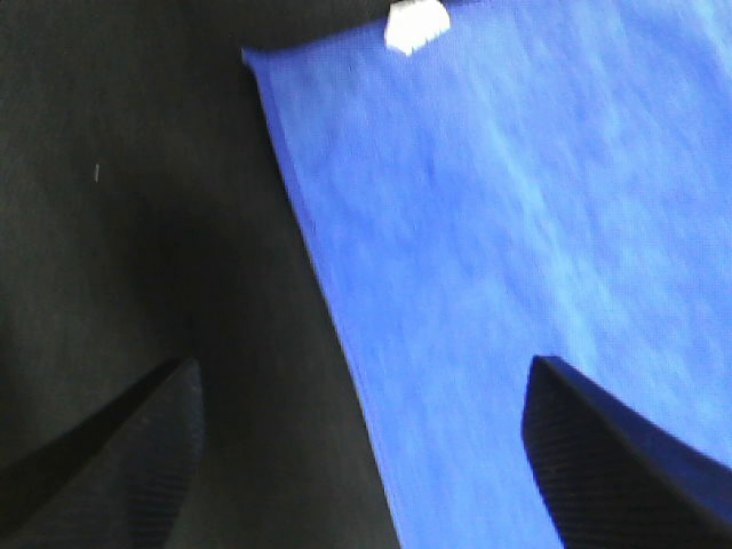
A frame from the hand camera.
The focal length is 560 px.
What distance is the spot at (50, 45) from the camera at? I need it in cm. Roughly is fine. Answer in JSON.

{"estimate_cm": 19}

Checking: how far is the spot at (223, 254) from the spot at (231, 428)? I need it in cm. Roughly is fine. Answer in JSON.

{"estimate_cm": 7}

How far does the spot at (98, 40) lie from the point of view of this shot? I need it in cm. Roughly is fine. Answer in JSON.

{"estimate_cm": 20}

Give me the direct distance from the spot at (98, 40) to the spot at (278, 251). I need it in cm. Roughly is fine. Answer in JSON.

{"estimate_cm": 10}

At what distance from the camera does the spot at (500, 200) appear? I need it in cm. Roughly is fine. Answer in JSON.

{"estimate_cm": 23}

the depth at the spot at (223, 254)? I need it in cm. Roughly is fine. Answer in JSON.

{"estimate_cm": 21}

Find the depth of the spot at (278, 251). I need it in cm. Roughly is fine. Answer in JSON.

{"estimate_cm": 22}

